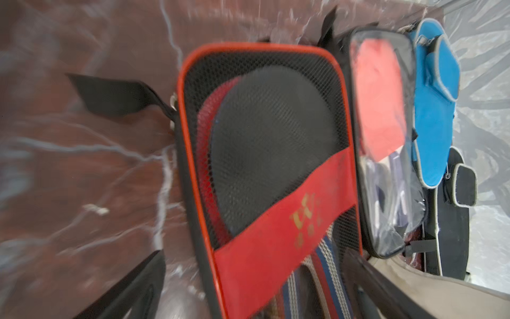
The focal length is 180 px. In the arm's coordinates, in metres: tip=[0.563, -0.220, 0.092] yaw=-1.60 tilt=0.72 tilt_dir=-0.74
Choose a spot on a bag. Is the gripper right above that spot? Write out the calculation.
Bag: at (372, 52)
Going straight down, the gripper lands at: (229, 237)
Gap right in the image ≈ 0.195 m
Gap up in the image ≈ 0.184 m
Image right, in the arm's axes = (cos(yaw), sin(yaw)) = (cos(-1.60), sin(-1.60)) = (-0.029, -1.000)
Image up, in the arm's axes = (-sin(yaw), cos(yaw)) = (1.000, -0.029)
Move = gap right × image right + gap up × image up = 0.195 × (-0.029, -1.000) + 0.184 × (1.000, -0.029) = (0.178, -0.200) m
Goal = tip + move = (0.563, -0.220) + (0.178, -0.200) = (0.741, -0.420) m
Length of the move = √(0.178² + (-0.200)²) = 0.268 m
Lined up (within 0.02 m)? 0.268 ≥ 0.02, so no
